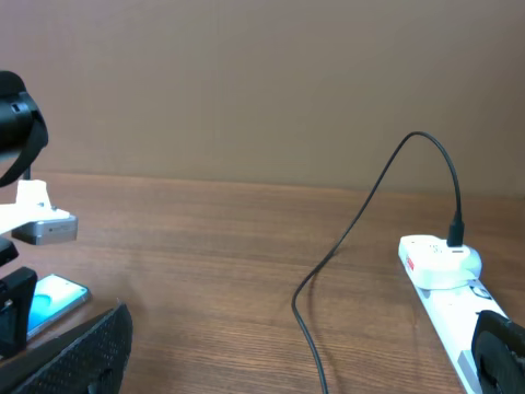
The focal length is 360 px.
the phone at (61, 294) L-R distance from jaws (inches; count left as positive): +10.0
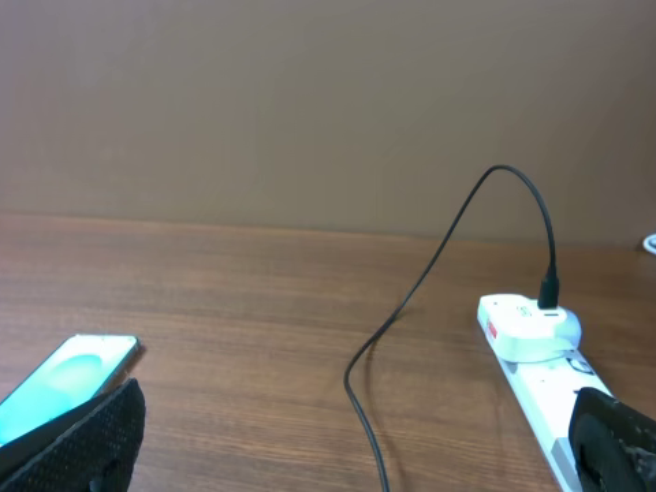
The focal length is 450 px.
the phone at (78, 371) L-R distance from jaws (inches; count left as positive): +9.2
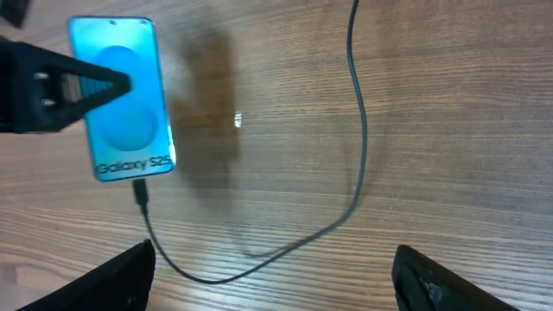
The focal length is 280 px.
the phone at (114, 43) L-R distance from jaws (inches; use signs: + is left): +5.4
